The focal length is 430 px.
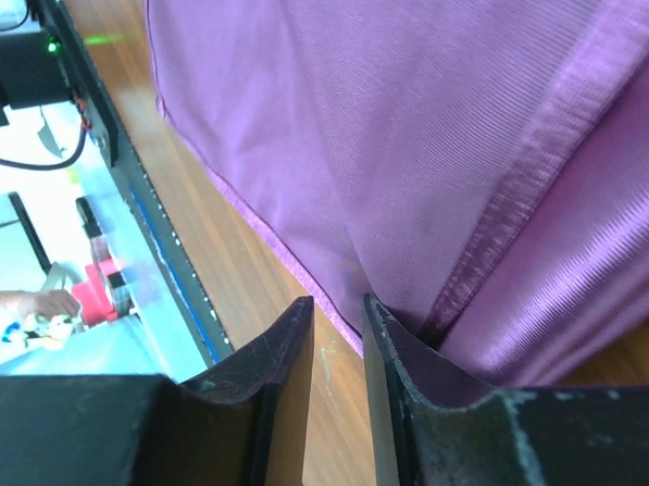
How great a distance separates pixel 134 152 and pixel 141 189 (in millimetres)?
37

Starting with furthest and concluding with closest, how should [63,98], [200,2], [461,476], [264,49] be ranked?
[63,98] > [200,2] > [264,49] > [461,476]

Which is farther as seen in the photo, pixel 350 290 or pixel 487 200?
pixel 350 290

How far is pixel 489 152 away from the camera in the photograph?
0.281 ft

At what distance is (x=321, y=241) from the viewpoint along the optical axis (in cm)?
15.9

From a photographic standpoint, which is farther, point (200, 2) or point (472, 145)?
point (200, 2)

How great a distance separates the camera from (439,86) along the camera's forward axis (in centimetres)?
9.1

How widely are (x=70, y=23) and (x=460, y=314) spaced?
44.4 centimetres

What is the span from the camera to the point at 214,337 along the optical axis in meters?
0.382

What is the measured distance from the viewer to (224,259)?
10.95 inches

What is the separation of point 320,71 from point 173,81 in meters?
0.127

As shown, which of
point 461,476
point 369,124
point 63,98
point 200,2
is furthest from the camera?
point 63,98

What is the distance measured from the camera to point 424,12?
0.088 meters

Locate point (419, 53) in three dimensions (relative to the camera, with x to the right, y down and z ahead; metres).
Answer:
(0.021, -0.041, 0.093)

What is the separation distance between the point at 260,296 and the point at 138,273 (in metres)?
0.441

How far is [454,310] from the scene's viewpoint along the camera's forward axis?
0.109 m

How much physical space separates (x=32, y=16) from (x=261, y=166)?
416mm

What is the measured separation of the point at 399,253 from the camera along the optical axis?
0.398ft

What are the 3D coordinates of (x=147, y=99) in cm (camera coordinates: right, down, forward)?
(-11.7, -9.4, 28.7)

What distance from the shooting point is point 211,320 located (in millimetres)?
370

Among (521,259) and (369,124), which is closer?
(521,259)

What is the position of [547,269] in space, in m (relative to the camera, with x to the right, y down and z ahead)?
(0.042, 0.005, 0.079)

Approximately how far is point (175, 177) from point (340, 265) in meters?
0.192
